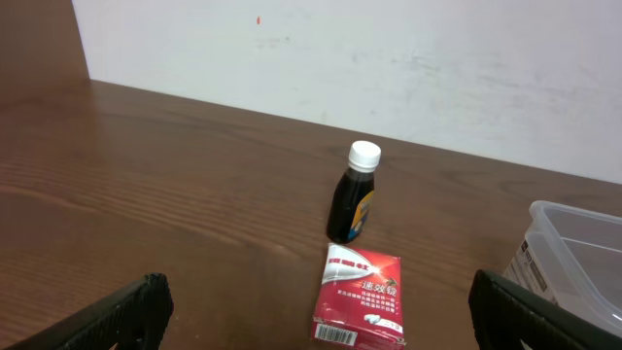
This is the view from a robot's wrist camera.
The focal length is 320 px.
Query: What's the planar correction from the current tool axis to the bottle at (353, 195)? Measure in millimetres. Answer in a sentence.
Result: The sideways and vertical offset from the gripper's axis to the bottle at (353, 195) is 40 mm right and 88 mm down.
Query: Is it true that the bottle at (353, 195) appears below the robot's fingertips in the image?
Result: No.
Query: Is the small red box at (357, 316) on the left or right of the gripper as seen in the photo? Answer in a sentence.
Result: With the gripper as reference, the small red box at (357, 316) sits to the right.
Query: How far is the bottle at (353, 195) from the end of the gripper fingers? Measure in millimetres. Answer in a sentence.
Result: Measured from the fingertips, the bottle at (353, 195) is 230 mm away.
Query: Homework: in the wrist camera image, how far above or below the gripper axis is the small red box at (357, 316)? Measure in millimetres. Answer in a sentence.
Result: Viewed through the wrist-mounted camera, the small red box at (357, 316) is displaced vertically from the gripper's boresight by 127 mm down.
